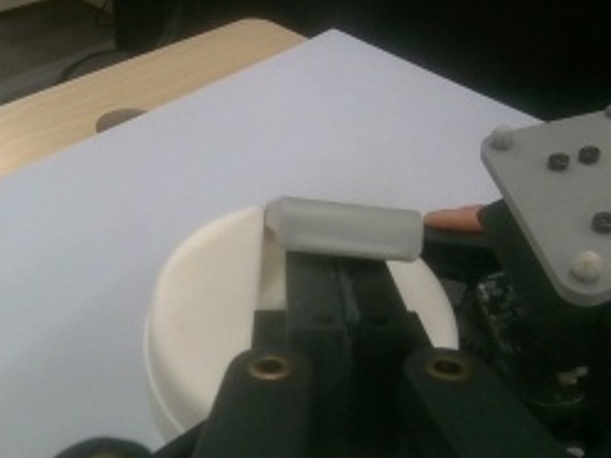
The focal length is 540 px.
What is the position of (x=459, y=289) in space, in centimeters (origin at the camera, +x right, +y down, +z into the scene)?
(5.1, 2.0, 18.0)

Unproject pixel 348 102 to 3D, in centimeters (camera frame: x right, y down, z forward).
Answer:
(3.6, -10.7, 45.9)

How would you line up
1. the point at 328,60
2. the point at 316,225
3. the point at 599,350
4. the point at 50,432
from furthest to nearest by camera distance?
the point at 328,60 → the point at 50,432 → the point at 599,350 → the point at 316,225

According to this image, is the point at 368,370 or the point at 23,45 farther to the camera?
the point at 23,45

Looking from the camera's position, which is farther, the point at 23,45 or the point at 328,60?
the point at 23,45

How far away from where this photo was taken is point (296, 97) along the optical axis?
45.3 cm

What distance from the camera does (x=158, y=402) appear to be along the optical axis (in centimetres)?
12.6

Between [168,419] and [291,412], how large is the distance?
0.071 m

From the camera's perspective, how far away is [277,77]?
47.1 cm

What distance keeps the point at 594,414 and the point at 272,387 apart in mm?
109

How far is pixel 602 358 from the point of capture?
0.420 feet

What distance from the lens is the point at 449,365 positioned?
75 millimetres

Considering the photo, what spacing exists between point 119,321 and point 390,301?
0.210 m

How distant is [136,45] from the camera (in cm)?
172.3

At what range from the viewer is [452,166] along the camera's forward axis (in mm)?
414

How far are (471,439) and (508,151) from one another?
0.094 meters

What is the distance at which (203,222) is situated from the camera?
1.072ft

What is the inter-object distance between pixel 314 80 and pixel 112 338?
30.6 centimetres

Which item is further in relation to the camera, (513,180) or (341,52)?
(341,52)

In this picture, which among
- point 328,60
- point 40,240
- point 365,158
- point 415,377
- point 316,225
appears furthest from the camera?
point 328,60

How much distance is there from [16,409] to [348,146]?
283mm

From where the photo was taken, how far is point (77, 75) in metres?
1.720

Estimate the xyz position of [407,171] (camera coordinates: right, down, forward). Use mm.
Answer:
(74, -42, 400)
